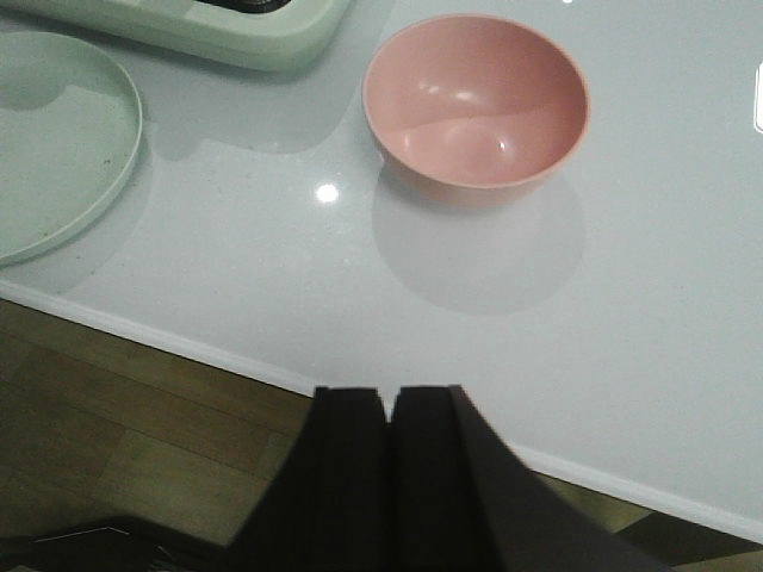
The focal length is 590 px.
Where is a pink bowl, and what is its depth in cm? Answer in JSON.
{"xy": [475, 99], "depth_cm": 39.2}
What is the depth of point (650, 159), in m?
0.410
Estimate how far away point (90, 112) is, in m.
0.404
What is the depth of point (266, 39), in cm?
37.0
